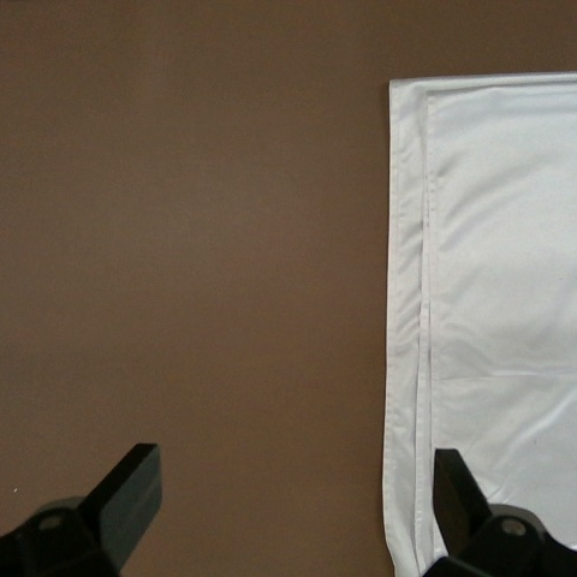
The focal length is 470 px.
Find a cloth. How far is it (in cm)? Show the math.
Pixel: (548, 267)
Opposite edges: (545, 75), (545, 522)
Size in pixels = 522 - 75 = 447 px
Real size: about 56.6 cm
Depth = focal length * real size / size in pixels = 470 * 56.6 / 447 = 59.5 cm
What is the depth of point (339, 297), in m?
0.597
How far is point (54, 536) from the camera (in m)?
0.100
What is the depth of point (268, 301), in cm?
60.4
